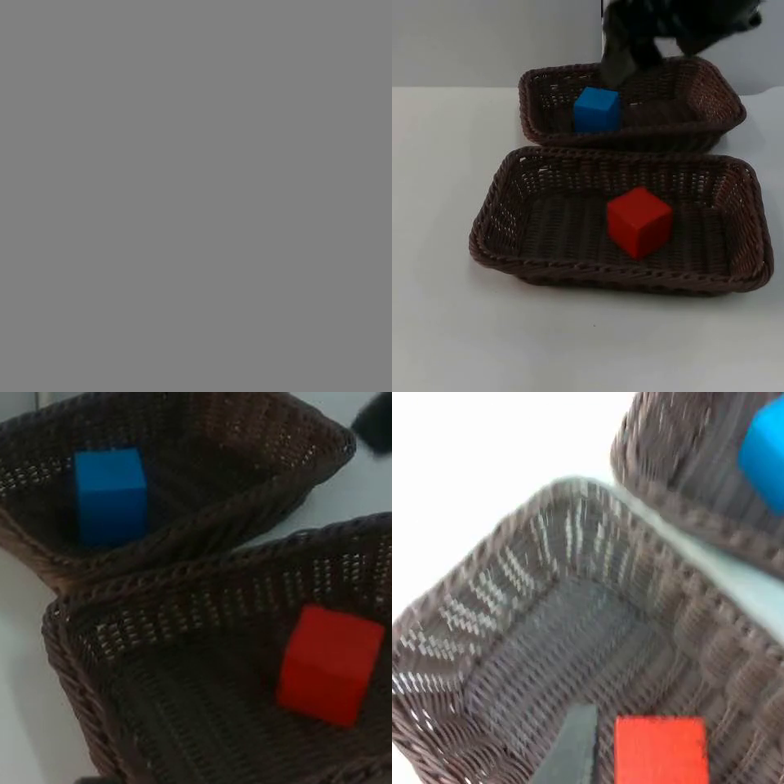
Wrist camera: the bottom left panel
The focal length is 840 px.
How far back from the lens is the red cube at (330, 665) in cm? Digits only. 50.0
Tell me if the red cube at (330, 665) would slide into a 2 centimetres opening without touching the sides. no
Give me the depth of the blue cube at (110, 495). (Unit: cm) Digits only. 61.7
